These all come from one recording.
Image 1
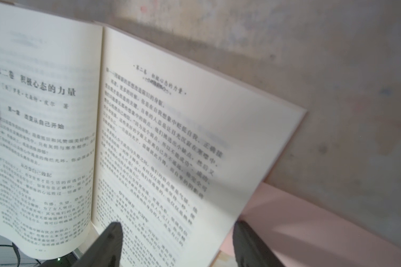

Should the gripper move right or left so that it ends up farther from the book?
right
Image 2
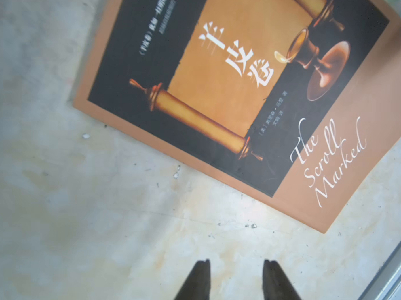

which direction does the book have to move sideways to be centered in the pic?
left
